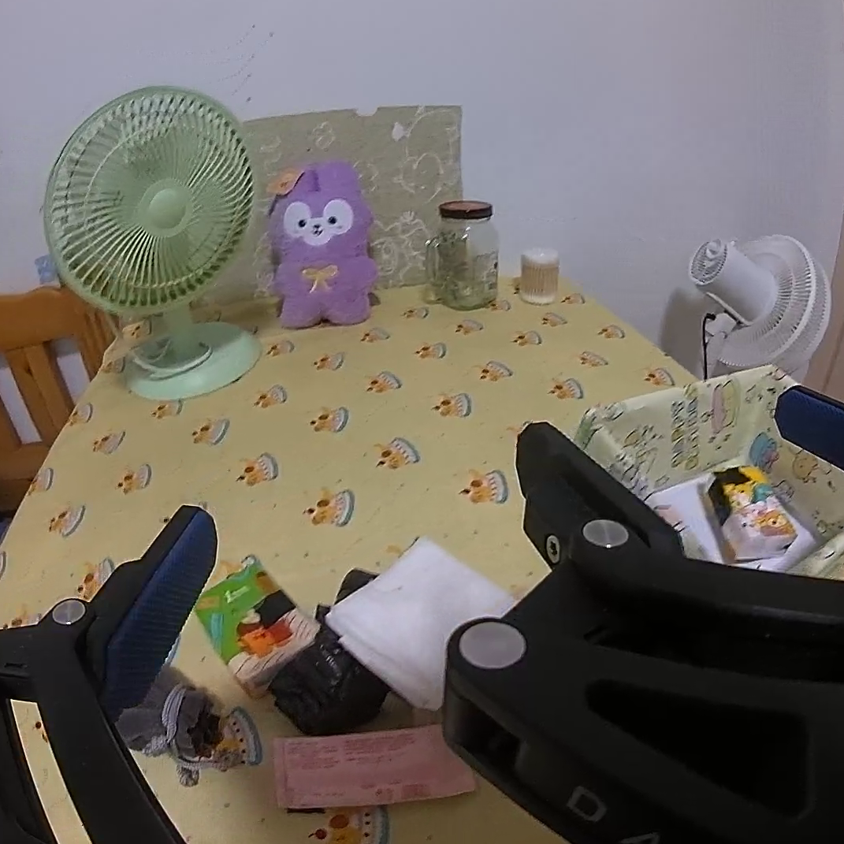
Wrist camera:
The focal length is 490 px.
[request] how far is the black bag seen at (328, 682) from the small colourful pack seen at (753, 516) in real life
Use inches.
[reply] The distance from the small colourful pack seen at (753, 516) to the black bag is 11.0 in.
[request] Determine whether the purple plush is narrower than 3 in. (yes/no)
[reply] No.
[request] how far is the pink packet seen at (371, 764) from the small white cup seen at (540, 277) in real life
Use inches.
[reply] From the small white cup to the pink packet it is 24.1 in.
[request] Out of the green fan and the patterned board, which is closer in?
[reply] Measured from the camera, the closer of the green fan and the patterned board is the green fan.
